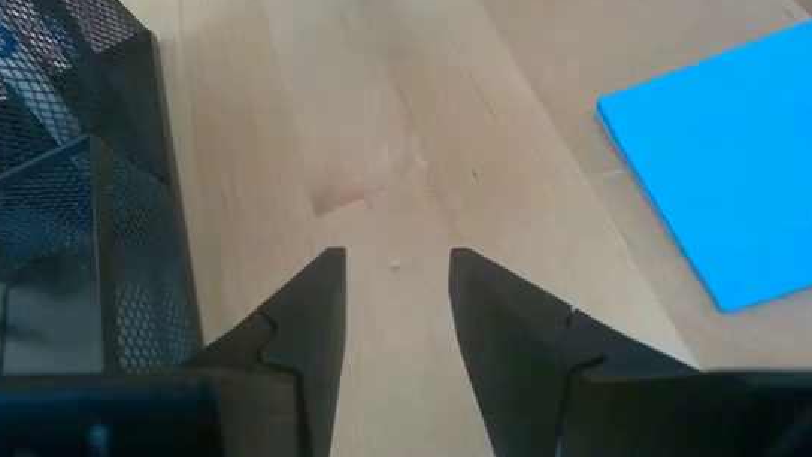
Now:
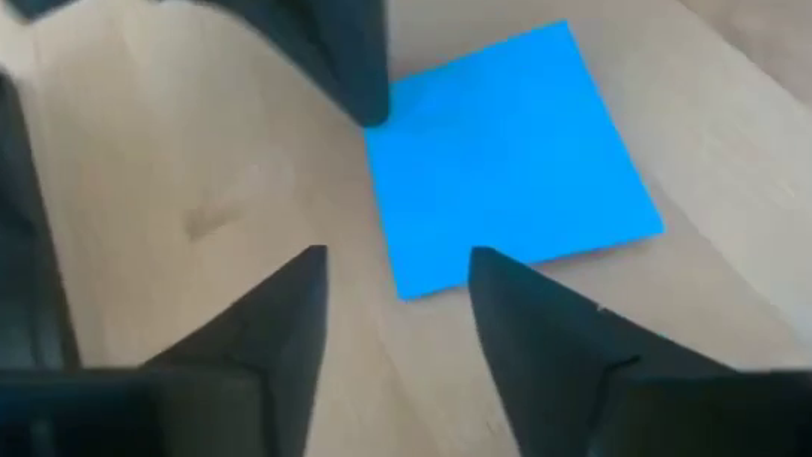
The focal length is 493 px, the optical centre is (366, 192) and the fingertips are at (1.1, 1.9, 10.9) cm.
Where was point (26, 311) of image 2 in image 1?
[154, 261]
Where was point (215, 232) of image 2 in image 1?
[342, 210]
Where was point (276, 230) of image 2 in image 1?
[406, 218]
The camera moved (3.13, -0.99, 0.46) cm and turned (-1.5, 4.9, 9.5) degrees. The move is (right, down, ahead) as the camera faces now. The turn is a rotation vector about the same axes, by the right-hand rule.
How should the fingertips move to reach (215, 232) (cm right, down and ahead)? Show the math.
Match in image 1: (342, 210)
Lens distortion: small
With the camera's turn undone = (342, 210) rotated by (1.5, -4.9, -9.5) degrees = (302, 204)
Parallax in x = 302 - 215 = 87 px
Pixels from centre = 302 - 366 = -64 px
Depth = (focal length * move right - pixels from centre * move ahead) / parallax = (493 * 3.13 - (-64) * 0.46) / 87 = (1543.09 - (-29.44)) / 87 = 1572.53 / 87 = 18.1 cm
Right of the camera = (x - centre x) * depth / focal length = (215 - 366) * 18.1 / 493 = -5.5 cm
Down from the camera = (y - centre y) * depth / focal length = (232 - 192) * 18.1 / 493 = 1.5 cm
From the fingertips = (right, down, depth) - fingertips = (-5.5, 1.5, 18.1) - (1.1, 1.9, 10.9) = (-6.6, -0.4, 7.2) cm
Would the fingertips close on that exact spot? no
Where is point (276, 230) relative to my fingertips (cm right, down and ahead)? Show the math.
Match in image 1: (406, 218)
Lens distortion: small
With the camera's turn undone = (406, 218) rotated by (1.5, -4.9, -9.5) degrees = (367, 202)
Parallax in x = 367 - 276 = 91 px
Pixels from centre = 367 - 366 = 1 px
Depth = (focal length * move right - pixels from centre * move ahead) / parallax = (493 * 3.13 - 1 * 0.46) / 91 = (1543.09 - 0.46) / 91 = 1542.63 / 91 = 17.0 cm
Right of the camera = (x - centre x) * depth / focal length = (276 - 366) * 17.0 / 493 = -3.1 cm
Down from the camera = (y - centre y) * depth / focal length = (230 - 192) * 17.0 / 493 = 1.3 cm
From the fingertips = (right, down, depth) - fingertips = (-3.1, 1.3, 17.0) - (1.1, 1.9, 10.9) = (-4.2, -0.6, 6.1) cm
Would the fingertips close on that exact spot? no
